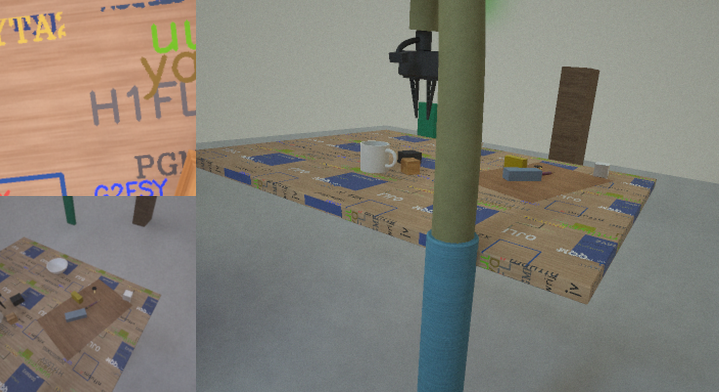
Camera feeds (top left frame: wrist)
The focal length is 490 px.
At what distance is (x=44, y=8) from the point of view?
0.974 feet

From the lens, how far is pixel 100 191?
30.3 centimetres

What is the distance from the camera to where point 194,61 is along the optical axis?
0.288 m

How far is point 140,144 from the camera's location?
0.974 ft

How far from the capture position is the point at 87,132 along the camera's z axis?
0.301m
